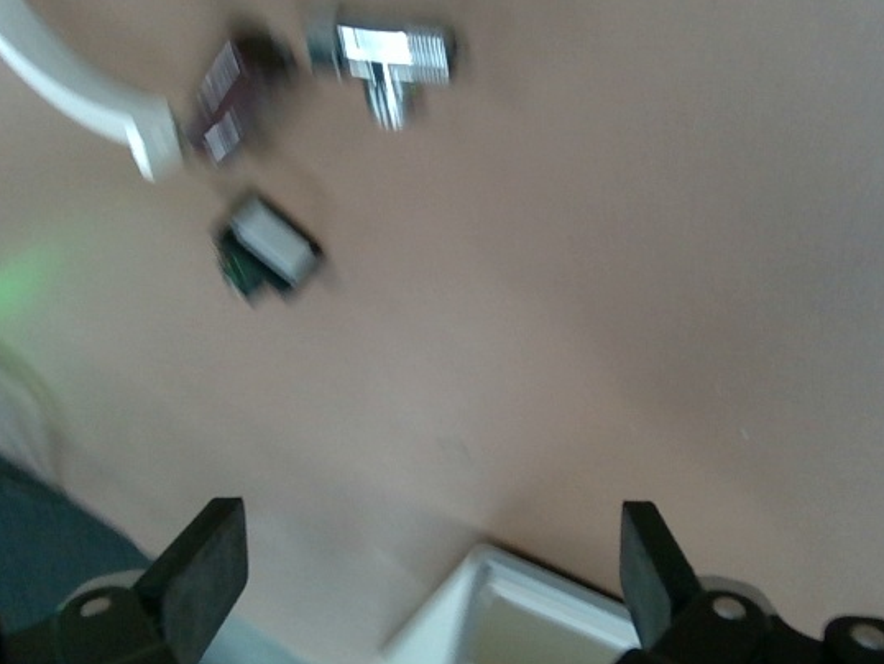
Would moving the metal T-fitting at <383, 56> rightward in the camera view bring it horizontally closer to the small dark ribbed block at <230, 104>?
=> no
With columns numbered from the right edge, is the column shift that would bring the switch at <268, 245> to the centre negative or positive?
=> negative
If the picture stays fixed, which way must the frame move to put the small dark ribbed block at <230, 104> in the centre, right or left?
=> left
